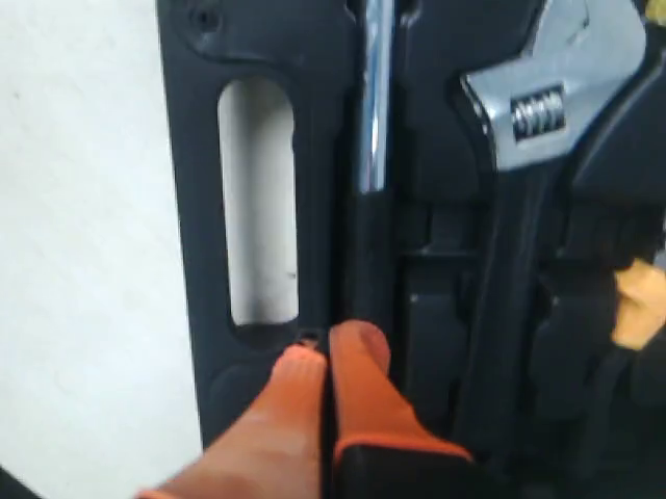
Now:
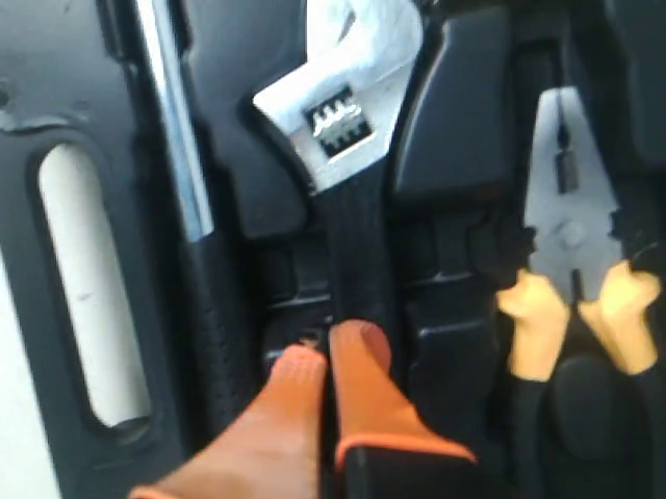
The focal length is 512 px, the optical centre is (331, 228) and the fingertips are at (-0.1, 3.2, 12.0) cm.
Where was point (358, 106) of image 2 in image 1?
[562, 104]
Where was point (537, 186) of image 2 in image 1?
out of view
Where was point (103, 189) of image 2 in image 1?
[295, 129]
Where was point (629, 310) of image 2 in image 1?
out of view
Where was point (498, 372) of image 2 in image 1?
[605, 339]
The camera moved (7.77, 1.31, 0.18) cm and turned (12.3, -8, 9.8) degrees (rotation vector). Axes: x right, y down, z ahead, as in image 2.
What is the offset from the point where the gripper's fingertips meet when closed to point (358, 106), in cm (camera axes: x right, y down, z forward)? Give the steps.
Same point in image 1: (562, 104)
Lens distortion: small
Corrected for the turn = (562, 104) rotated by (-12.3, 8, -9.8) degrees = (627, 166)
Shift in x = 627 - 358 = 269 px
Pixels from centre = 627 - 331 = 296 px
Depth = (focal length × move right - pixels from centre × move ahead) / shift = (512 × 7.77 - 296 × 0.18) / 269 = (3978.24 - 53.28) / 269 = 3924.96 / 269 = 14.6 cm
Right of the camera = (x - centre x) × depth / focal length = (358 - 331) × 14.6 / 512 = 0.8 cm
Down from the camera = (y - centre y) × depth / focal length = (106 - 228) × 14.6 / 512 = -3.5 cm
From the fingertips = (right, down, depth) - fingertips = (0.8, -3.5, 14.6) - (-0.1, 3.2, 12.0) = (0.9, -6.7, 2.6) cm
If I closed now, would that point be between the fingertips? no
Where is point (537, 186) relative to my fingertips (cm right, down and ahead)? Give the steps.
Same point in image 1: out of view, so can't triangulate
Estimated depth ≈ 14.5 cm
Right of the camera = (x - centre x) × depth / focal length = (537 - 331) × 14.5 / 512 = 5.8 cm
Down from the camera = (y - centre y) × depth / focal length = (186 - 228) × 14.5 / 512 = -1.2 cm
From the fingertips = (right, down, depth) - fingertips = (5.8, -1.2, 14.5) - (-0.1, 3.2, 12.0) = (5.9, -4.4, 2.5) cm
If I closed now, would that point be between the fingertips? no
